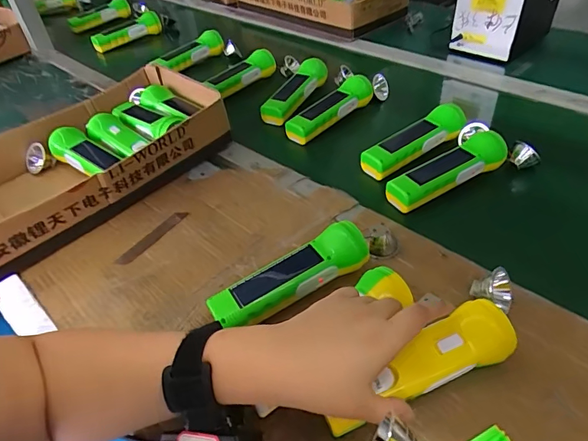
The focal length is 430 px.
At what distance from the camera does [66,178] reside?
24.92 inches

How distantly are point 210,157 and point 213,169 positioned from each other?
2.1 cm

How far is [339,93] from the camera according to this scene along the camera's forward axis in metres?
0.690

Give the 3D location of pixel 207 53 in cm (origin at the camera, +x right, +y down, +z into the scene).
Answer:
(-18.5, -35.6, 91.0)

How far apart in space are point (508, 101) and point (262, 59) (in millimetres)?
469

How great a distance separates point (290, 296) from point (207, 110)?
313 millimetres

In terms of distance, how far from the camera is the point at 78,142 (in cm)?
61.6

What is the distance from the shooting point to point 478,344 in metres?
0.340

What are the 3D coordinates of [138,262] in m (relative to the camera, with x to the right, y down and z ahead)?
(-0.177, 0.048, 0.489)

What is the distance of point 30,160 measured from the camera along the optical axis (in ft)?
2.041

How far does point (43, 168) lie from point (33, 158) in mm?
18

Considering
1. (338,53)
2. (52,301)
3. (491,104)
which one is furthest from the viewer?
(338,53)

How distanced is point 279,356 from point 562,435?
0.227 m

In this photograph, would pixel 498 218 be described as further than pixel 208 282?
Yes

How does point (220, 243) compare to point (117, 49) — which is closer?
point (220, 243)

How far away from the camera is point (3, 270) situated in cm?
47.5

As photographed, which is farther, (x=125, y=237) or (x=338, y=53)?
(x=338, y=53)

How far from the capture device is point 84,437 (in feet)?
1.068

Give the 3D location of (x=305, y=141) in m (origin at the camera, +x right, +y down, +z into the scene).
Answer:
(0.017, -0.122, 0.655)

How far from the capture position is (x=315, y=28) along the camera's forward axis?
1.018 meters

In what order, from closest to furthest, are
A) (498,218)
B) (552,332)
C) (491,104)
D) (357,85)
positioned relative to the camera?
(552,332), (498,218), (357,85), (491,104)

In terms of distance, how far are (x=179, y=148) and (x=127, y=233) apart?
13.2 cm

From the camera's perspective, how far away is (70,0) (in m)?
1.286
